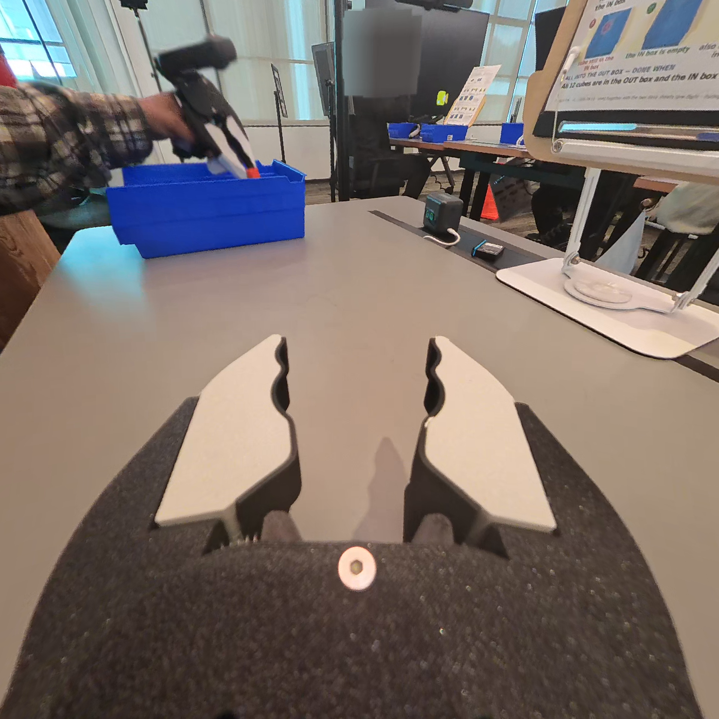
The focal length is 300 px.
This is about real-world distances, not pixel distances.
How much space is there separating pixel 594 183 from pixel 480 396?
0.44m

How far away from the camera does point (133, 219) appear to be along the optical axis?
0.43 meters

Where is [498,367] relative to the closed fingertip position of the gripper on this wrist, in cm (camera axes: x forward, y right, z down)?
(14.0, 13.1, 1.7)

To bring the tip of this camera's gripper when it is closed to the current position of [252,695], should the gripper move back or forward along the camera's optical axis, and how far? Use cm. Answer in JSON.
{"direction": "back", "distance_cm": 10.6}

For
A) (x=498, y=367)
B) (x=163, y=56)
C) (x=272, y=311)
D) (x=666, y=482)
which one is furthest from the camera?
(x=163, y=56)

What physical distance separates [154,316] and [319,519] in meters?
0.30

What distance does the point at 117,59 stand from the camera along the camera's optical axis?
3.19m

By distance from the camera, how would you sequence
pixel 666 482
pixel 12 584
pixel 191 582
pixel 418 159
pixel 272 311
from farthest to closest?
pixel 418 159, pixel 272 311, pixel 666 482, pixel 12 584, pixel 191 582

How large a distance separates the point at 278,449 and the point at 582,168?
6.629ft

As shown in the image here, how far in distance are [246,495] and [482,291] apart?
0.41 m

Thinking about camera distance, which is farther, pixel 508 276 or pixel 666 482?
pixel 508 276

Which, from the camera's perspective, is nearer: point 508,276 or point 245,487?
point 245,487

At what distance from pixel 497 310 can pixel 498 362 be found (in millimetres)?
105

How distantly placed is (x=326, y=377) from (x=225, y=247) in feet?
1.23

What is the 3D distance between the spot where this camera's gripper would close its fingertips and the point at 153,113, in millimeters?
574

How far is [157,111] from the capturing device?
459mm

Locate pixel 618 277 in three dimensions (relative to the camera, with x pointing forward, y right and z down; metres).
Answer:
(0.431, 0.370, -0.117)

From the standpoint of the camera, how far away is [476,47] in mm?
3761

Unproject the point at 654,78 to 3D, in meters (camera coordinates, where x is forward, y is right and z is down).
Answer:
(0.272, 0.266, -0.253)

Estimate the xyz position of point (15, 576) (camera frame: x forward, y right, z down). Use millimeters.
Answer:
(153, -174, 110)

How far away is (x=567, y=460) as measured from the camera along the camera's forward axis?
73 millimetres

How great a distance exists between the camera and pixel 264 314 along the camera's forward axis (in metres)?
0.35

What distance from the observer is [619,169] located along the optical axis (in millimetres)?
312

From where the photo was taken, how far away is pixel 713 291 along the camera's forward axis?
0.84 meters

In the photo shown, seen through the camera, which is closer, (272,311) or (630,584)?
(630,584)

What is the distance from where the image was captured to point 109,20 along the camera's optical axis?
303.0cm

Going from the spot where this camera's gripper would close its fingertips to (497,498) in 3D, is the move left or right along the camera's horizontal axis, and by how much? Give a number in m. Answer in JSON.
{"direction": "right", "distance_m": 0.030}
